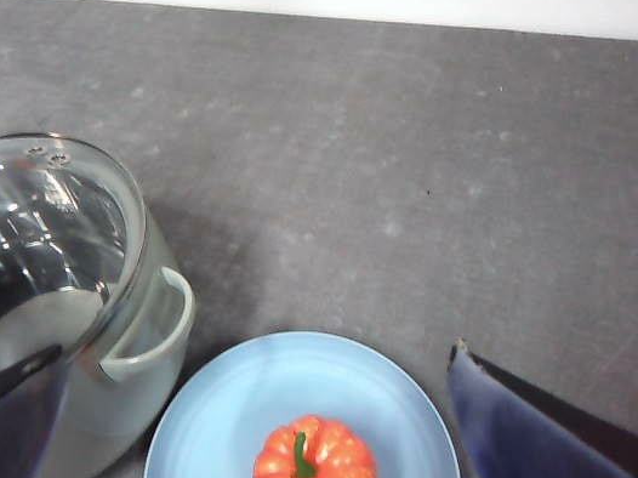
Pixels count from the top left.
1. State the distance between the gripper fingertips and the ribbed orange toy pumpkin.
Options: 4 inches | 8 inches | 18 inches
8 inches
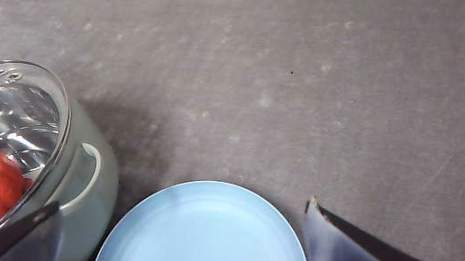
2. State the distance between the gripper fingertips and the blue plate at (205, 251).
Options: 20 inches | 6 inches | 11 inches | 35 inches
11 inches
